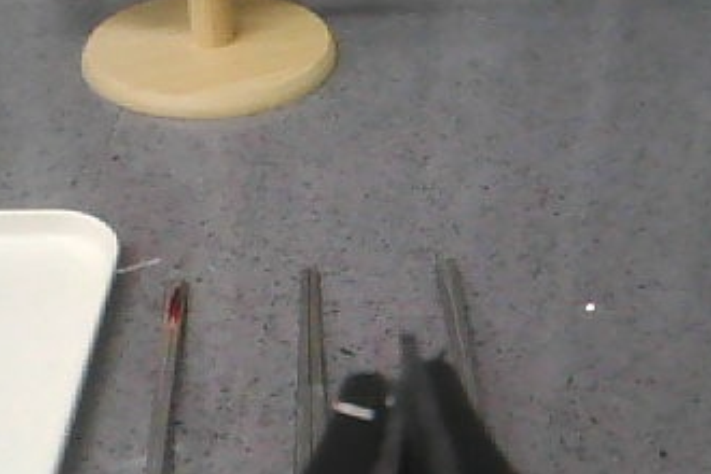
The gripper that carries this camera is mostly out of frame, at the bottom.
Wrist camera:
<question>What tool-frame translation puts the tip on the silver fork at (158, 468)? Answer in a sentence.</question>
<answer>Head 3.3 inches to the left, 6.4 inches down and 8.4 inches forward.</answer>
